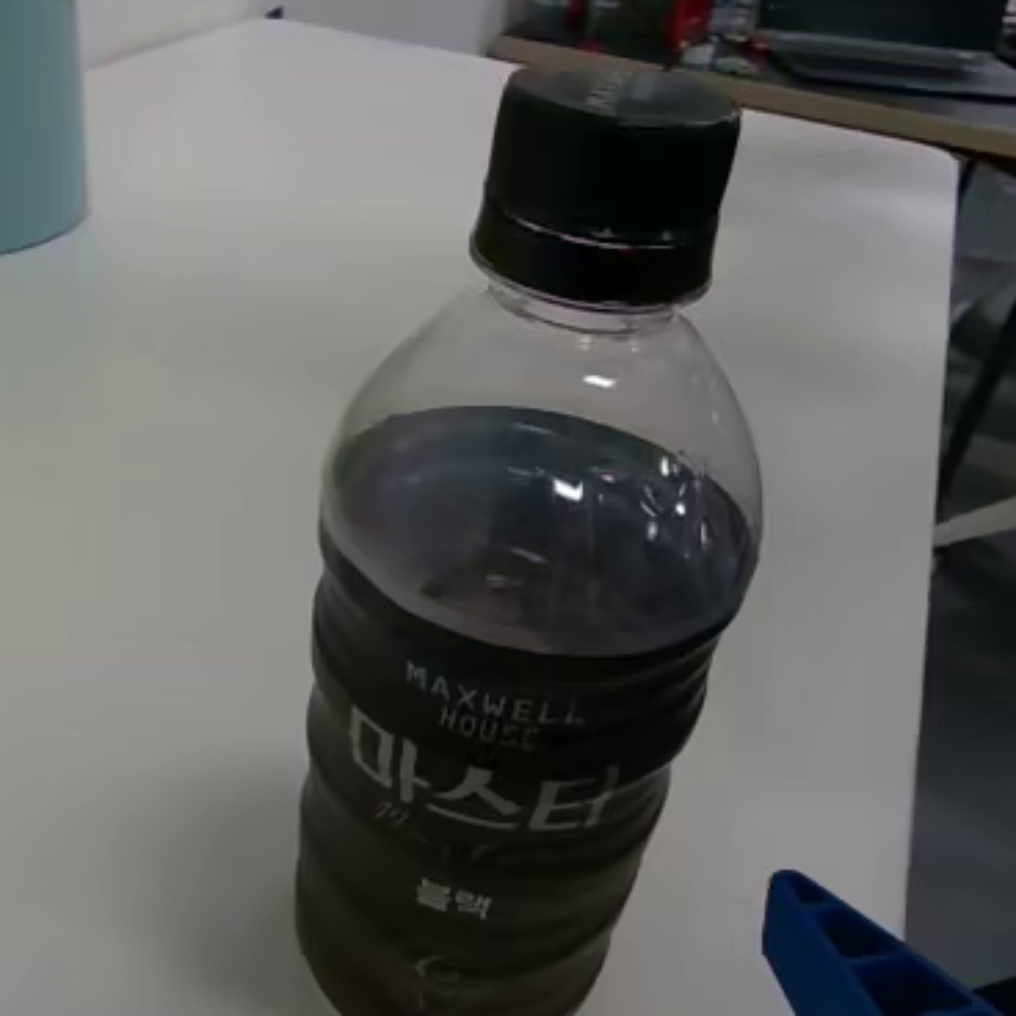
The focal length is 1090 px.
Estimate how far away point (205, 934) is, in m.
0.242
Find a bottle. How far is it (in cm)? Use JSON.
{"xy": [531, 630], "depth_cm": 14.9}
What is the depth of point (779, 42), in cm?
152.6
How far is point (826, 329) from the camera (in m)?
0.529
